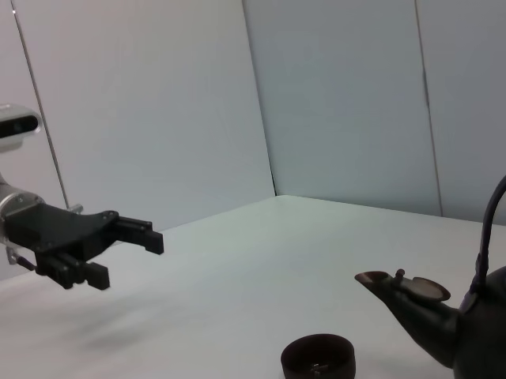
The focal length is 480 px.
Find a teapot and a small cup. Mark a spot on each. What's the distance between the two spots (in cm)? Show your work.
Teapot: pixel (464, 339), depth ~ 24.8 cm
Small cup: pixel (319, 355), depth ~ 36.5 cm
Difference in the image plane ~ 7.7 cm
Depth difference = 36.5 - 24.8 = 11.7 cm
Straight-line distance = sqrt(difference in the image plane**2 + depth difference**2) = sqrt(7.7**2 + 11.7**2) = 14.0 cm
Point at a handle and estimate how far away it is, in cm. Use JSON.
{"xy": [482, 260], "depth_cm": 25.7}
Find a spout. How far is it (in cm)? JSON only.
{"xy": [429, 321], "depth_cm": 26.3}
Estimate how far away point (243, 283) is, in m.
0.558
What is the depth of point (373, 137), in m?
0.755
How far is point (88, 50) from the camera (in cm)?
76.2
